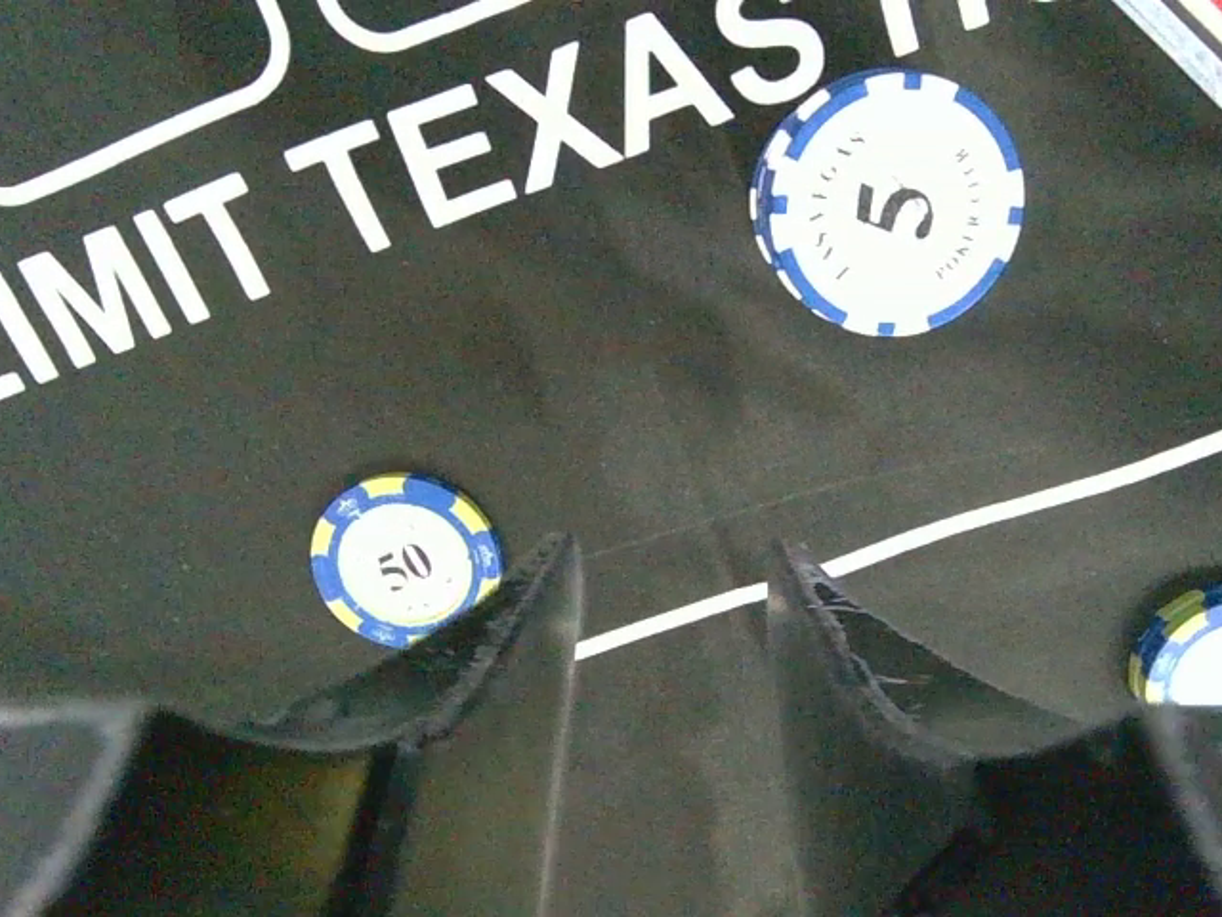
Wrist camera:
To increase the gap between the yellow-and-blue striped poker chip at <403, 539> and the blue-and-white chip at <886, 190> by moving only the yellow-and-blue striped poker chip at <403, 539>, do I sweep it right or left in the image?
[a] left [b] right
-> a
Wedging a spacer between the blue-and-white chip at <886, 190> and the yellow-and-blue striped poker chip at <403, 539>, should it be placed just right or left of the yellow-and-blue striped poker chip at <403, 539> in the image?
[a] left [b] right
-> b
